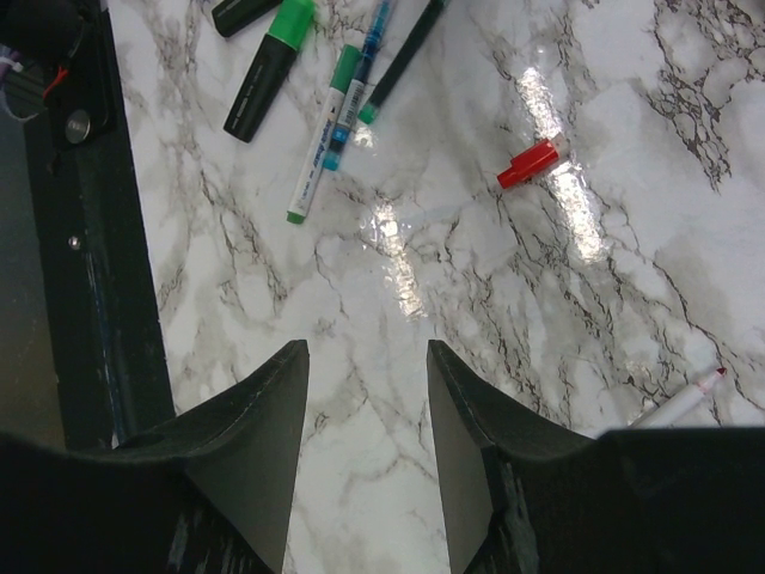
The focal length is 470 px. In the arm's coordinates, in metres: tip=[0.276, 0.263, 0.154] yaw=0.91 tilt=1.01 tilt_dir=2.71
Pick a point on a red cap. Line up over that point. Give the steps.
Red cap: pixel (538, 158)
Where the gripper would land: (457, 342)
Error right in the image: about 0.051 m
Error up in the image: about 0.099 m
Image right, in the arm's axes = (cos(yaw), sin(yaw)) = (cos(0.91), sin(0.91)) = (0.614, 0.790)
Image up, in the arm's axes = (-sin(yaw), cos(yaw)) = (-0.790, 0.614)
Move = error right * image right + error up * image up = 0.051 * (0.614, 0.790) + 0.099 * (-0.790, 0.614) = (-0.047, 0.101) m
Goal = tip + move = (0.276, 0.263) + (-0.047, 0.101) = (0.229, 0.364) m
Distance to move = sqrt((-0.047)^2 + 0.101^2) = 0.111 m
Lined up before moving (within 0.02 m)? 0.111 >= 0.02, so no
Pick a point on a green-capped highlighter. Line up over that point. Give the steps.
Green-capped highlighter: pixel (280, 47)
Where the gripper would land: (457, 342)
Error right in the image: about -0.112 m
Error up in the image: about 0.201 m
Image right, in the arm's axes = (cos(yaw), sin(yaw)) = (cos(0.91), sin(0.91)) = (0.614, 0.790)
Image up, in the arm's axes = (-sin(yaw), cos(yaw)) = (-0.790, 0.614)
Move = error right * image right + error up * image up = -0.112 * (0.614, 0.790) + 0.201 * (-0.790, 0.614) = (-0.228, 0.035) m
Goal = tip + move = (0.276, 0.263) + (-0.228, 0.035) = (0.048, 0.298) m
Distance to move = sqrt((-0.228)^2 + 0.035^2) = 0.231 m
Lined up before moving (within 0.02 m)? 0.231 >= 0.02, so no
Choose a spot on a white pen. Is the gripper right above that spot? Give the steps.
White pen: pixel (352, 54)
Where the gripper would land: (457, 342)
Error right in the image: about -0.062 m
Error up in the image: about 0.189 m
Image right, in the arm's axes = (cos(yaw), sin(yaw)) = (cos(0.91), sin(0.91)) = (0.614, 0.790)
Image up, in the arm's axes = (-sin(yaw), cos(yaw)) = (-0.790, 0.614)
Move = error right * image right + error up * image up = -0.062 * (0.614, 0.790) + 0.189 * (-0.790, 0.614) = (-0.187, 0.067) m
Goal = tip + move = (0.276, 0.263) + (-0.187, 0.067) = (0.089, 0.330) m
Distance to move = sqrt((-0.187)^2 + 0.067^2) = 0.199 m
Lined up (within 0.02 m)? 0.199 >= 0.02, so no
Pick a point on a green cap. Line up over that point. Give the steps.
Green cap: pixel (293, 20)
Where the gripper would land: (457, 342)
Error right in the image: about -0.102 m
Error up in the image: about 0.219 m
Image right, in the arm's axes = (cos(yaw), sin(yaw)) = (cos(0.91), sin(0.91)) = (0.614, 0.790)
Image up, in the arm's axes = (-sin(yaw), cos(yaw)) = (-0.790, 0.614)
Move = error right * image right + error up * image up = -0.102 * (0.614, 0.790) + 0.219 * (-0.790, 0.614) = (-0.236, 0.054) m
Goal = tip + move = (0.276, 0.263) + (-0.236, 0.054) = (0.040, 0.317) m
Distance to move = sqrt((-0.236)^2 + 0.054^2) = 0.242 m
Lined up before moving (within 0.02 m)? 0.242 >= 0.02, so no
